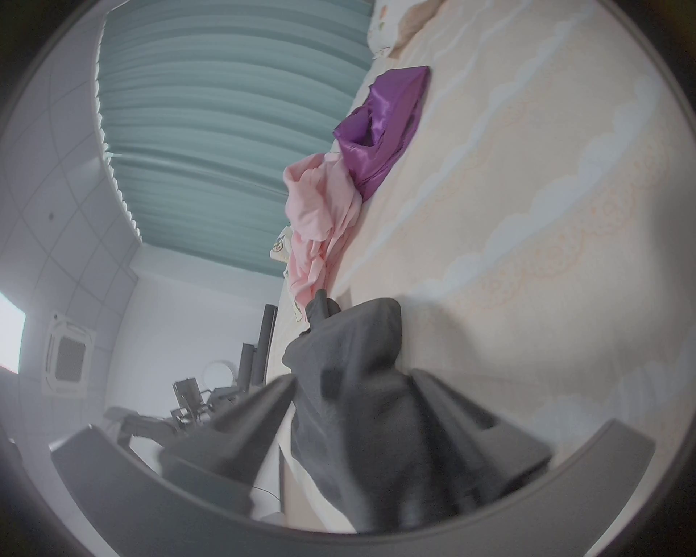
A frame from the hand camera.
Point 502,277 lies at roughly 2.7 in from the camera.
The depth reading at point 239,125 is 42.4 in.
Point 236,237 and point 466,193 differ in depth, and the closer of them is point 466,193.
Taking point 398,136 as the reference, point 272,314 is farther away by 97.5 in.
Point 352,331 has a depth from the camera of 4.1 in.
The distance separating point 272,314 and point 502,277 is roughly 113.0 in.
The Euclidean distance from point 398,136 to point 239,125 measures 64.9 in.
